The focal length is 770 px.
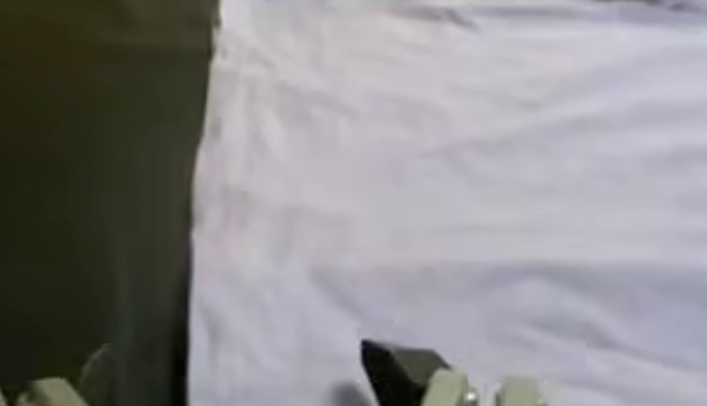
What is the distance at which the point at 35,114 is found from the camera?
0.376 m

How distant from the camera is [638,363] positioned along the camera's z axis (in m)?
0.274

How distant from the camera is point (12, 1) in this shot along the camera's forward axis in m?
0.504

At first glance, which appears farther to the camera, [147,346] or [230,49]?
[230,49]

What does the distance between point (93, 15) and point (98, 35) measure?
3.8cm

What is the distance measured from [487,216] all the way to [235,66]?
0.183 meters

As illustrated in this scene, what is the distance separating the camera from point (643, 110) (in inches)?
17.27

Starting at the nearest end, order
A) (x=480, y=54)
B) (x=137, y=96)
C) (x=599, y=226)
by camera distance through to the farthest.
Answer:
(x=599, y=226)
(x=137, y=96)
(x=480, y=54)

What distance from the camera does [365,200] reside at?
34.1cm

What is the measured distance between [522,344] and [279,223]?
0.105 m

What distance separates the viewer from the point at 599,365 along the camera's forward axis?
271 millimetres

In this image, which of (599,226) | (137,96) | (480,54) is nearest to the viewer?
(599,226)

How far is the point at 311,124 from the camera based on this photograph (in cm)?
39.2

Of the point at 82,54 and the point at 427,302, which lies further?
the point at 82,54

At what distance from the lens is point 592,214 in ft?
1.136

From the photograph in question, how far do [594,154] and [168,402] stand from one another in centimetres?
24.9

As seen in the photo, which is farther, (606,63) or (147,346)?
(606,63)

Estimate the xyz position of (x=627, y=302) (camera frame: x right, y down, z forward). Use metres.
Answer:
(0.096, 0.036, 0.297)

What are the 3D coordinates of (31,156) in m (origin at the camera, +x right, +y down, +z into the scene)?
(-0.154, -0.022, 0.344)

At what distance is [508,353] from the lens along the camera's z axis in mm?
270

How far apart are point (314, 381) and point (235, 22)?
0.309m

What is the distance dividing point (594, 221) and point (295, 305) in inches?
5.48

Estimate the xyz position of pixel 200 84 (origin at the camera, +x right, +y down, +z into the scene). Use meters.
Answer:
(-0.087, -0.067, 0.423)
